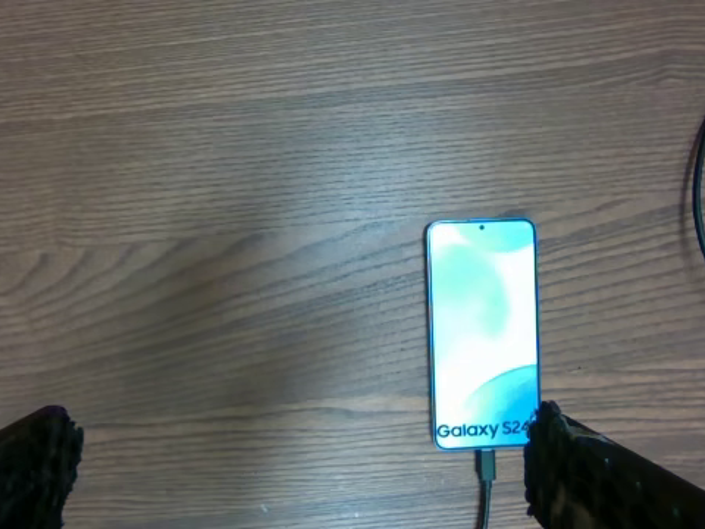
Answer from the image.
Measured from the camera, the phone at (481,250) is 32.5 centimeters away.
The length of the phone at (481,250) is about 15.7 centimeters.
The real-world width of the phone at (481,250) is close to 7.4 centimeters.
